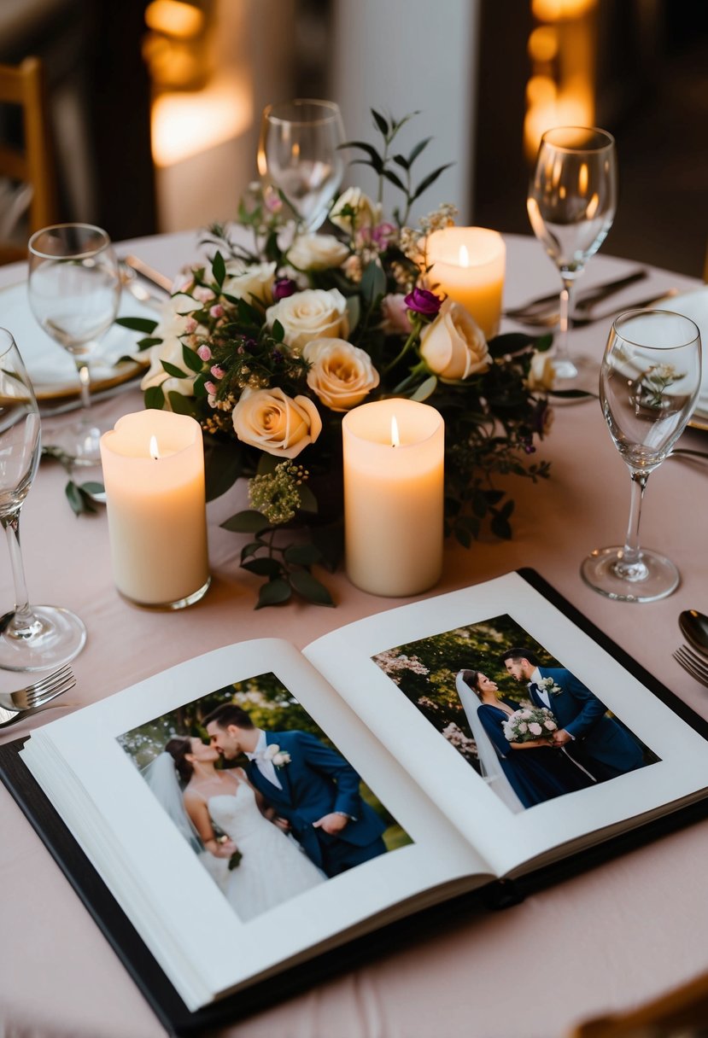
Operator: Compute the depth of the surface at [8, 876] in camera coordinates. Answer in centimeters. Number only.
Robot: 108.0
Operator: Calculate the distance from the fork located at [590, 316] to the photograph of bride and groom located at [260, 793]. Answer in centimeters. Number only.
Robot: 73.1
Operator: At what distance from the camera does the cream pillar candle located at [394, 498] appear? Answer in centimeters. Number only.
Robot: 124.6
